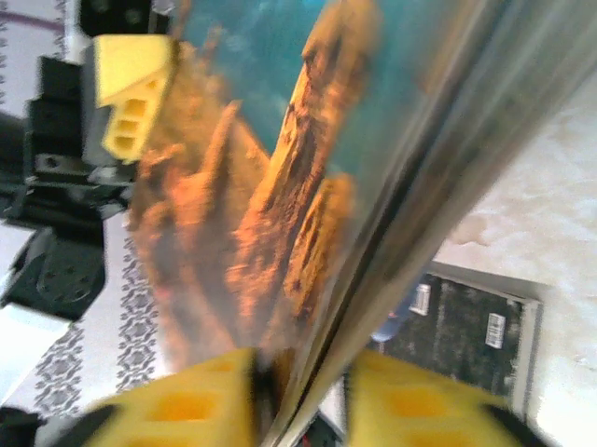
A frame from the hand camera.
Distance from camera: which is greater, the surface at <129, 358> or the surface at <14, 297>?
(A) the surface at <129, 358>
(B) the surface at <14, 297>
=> (A)
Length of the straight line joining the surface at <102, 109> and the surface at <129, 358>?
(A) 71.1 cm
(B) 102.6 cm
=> (A)
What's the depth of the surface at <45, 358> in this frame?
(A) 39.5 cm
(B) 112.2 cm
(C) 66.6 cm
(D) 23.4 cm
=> (C)
